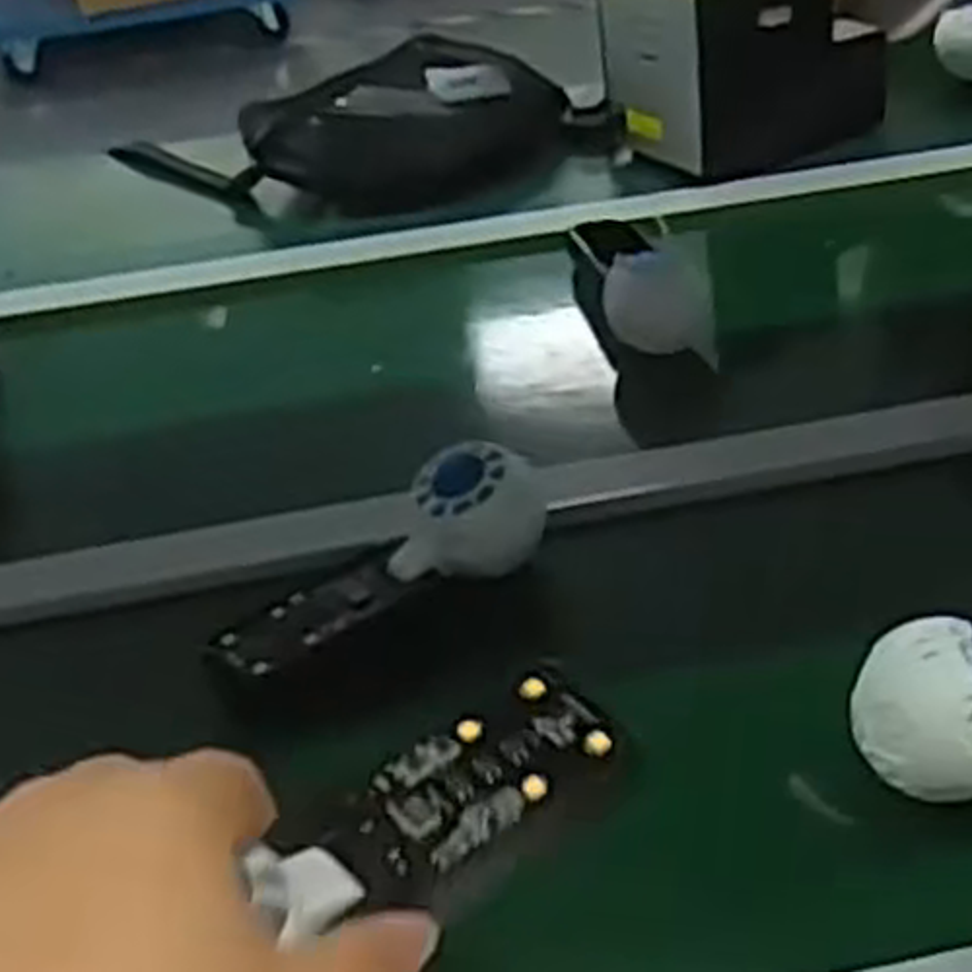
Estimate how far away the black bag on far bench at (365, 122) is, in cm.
118.1
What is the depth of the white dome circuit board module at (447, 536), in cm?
67.9
